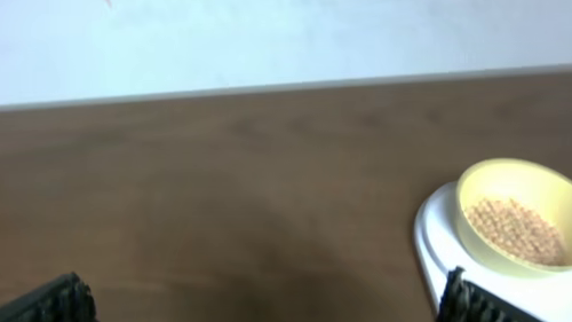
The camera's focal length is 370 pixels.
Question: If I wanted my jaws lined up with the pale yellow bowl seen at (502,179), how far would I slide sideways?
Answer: Right: 9 inches

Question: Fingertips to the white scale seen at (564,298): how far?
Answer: 14 inches

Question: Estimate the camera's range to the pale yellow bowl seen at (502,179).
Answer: 15 inches

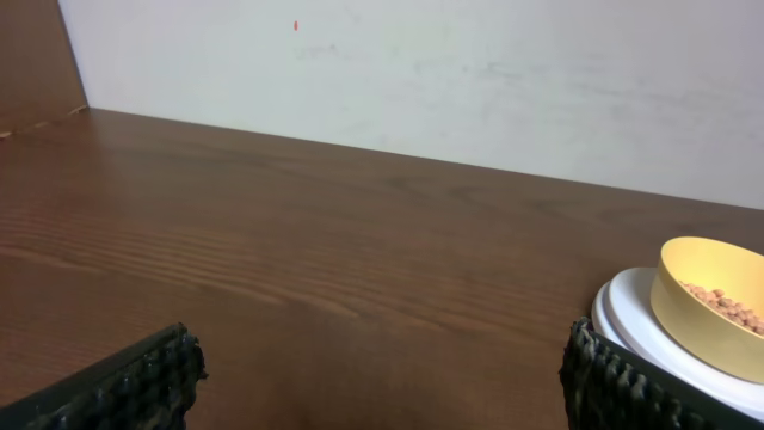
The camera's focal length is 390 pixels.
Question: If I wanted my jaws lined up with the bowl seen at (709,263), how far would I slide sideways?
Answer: Right: 11 inches

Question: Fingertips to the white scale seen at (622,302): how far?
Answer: 12 inches

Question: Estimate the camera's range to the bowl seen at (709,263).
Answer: 13 inches

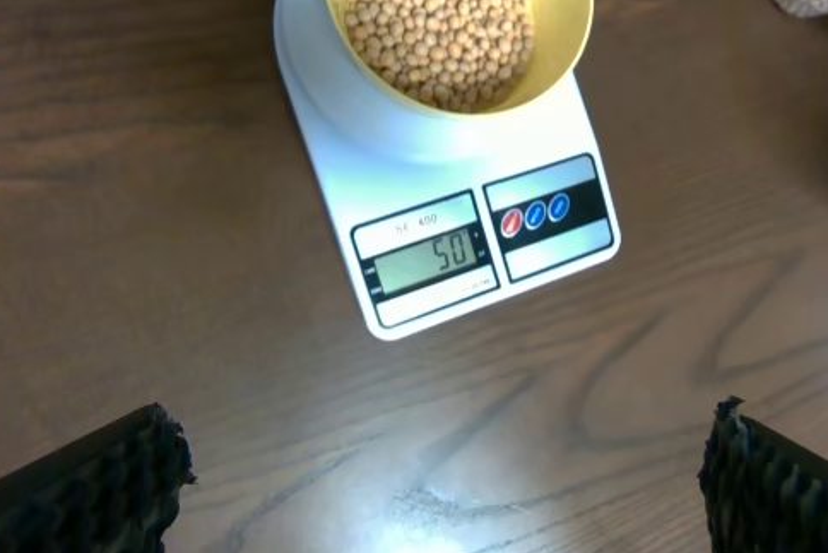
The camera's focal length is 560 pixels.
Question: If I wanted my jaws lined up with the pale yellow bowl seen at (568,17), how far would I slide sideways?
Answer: Right: 2 inches

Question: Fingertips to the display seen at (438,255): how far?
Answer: 8 inches

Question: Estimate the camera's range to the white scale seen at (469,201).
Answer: 12 inches

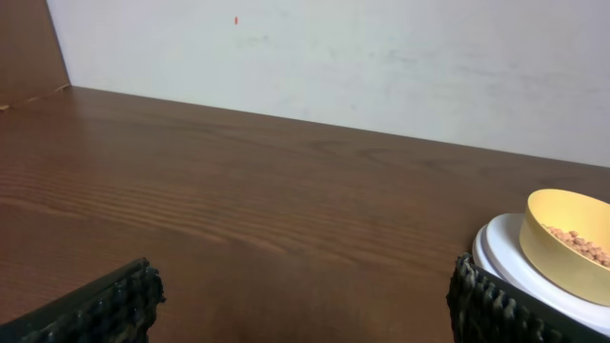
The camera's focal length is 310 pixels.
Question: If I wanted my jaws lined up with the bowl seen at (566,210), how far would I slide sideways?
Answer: Right: 11 inches

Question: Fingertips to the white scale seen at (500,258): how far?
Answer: 11 inches

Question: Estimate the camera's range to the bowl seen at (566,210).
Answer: 13 inches

